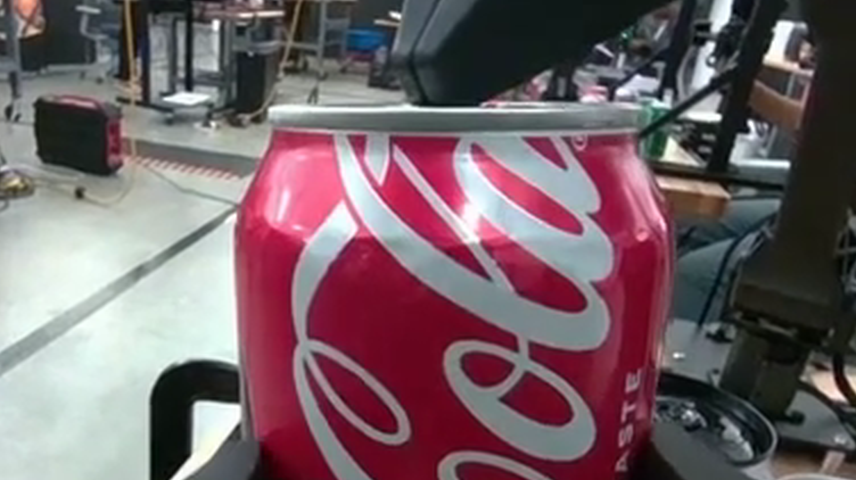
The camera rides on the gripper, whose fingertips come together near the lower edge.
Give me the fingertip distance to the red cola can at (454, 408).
0.027 metres
